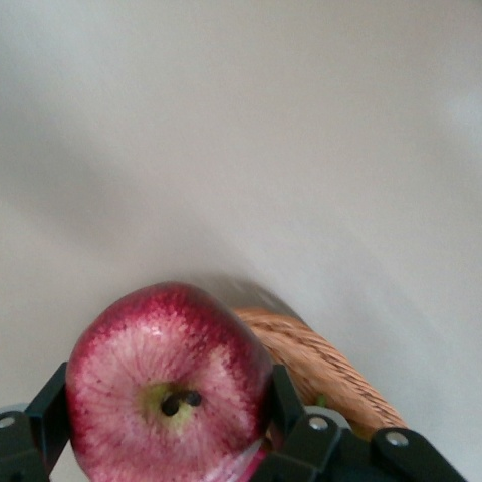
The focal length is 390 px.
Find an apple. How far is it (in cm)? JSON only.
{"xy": [169, 374], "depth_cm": 11.6}
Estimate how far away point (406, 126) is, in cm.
35.7
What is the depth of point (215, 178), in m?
0.349
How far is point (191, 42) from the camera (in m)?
0.327
